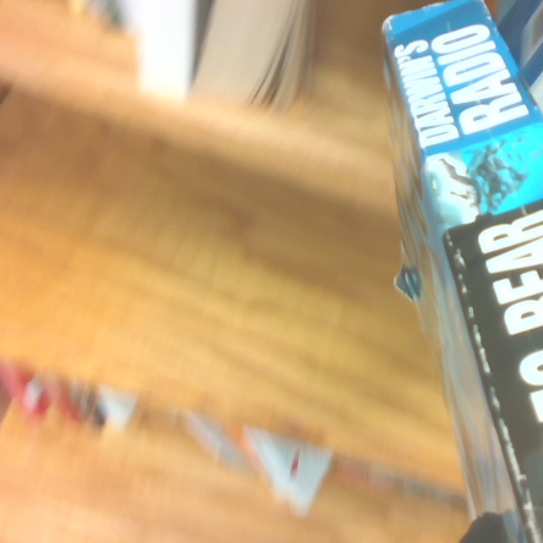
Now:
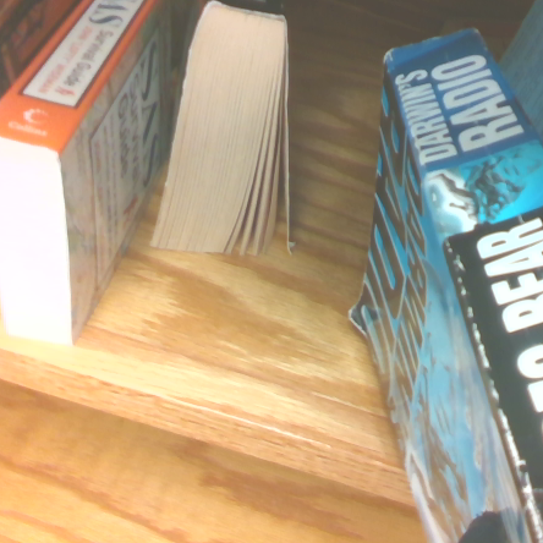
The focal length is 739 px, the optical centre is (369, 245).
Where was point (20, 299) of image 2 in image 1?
[152, 70]
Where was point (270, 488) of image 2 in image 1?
[296, 262]
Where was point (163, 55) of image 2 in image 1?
out of view
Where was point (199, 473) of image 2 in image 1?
[239, 249]
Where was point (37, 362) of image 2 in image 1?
[164, 116]
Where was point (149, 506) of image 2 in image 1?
[202, 271]
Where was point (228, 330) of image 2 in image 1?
[287, 102]
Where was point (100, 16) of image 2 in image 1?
out of view
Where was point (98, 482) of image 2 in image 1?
[160, 252]
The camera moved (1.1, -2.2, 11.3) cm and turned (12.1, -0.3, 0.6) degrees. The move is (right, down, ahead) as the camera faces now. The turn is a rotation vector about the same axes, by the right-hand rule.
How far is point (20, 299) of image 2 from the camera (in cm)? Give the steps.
Match in image 1: (152, 70)
Lens distortion: small
With the camera's turn undone = (152, 70) rotated by (-12.1, 0.3, -0.6) degrees = (161, 232)
Parallax in x = 161 - 20 = 141 px
Pixels from centre = 161 - 369 = -208 px
Depth = (focal length * move right - pixels from centre * move ahead) / parallax = (739 * 1.1 - (-208) * 11.3) / 141 = (812.9 - (-2350.4)) / 141 = 3163.3 / 141 = 22.4 cm
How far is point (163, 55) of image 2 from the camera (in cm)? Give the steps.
Match in image 1: out of view, so can't triangulate
Estimated depth ~ 27.9 cm
